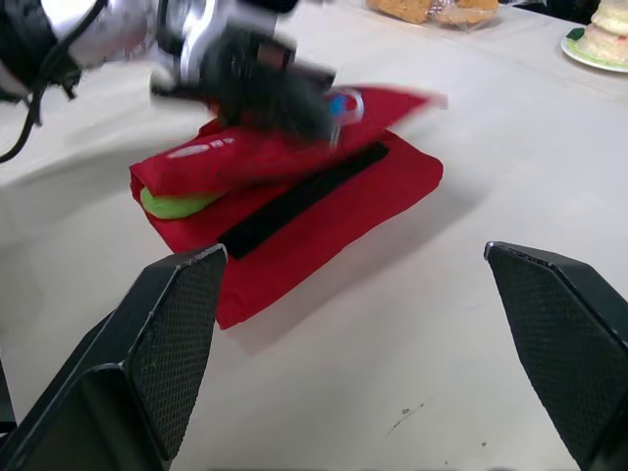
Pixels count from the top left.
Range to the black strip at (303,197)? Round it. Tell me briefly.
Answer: Its depth is about 26 cm.
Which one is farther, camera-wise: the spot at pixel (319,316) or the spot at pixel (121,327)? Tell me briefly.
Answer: The more distant is the spot at pixel (319,316).
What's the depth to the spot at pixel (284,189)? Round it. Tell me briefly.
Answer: 26 cm from the camera.
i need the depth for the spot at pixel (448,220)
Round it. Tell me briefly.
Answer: Around 28 cm.
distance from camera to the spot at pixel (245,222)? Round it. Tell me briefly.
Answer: About 25 cm from the camera.
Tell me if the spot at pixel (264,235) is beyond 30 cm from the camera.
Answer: no
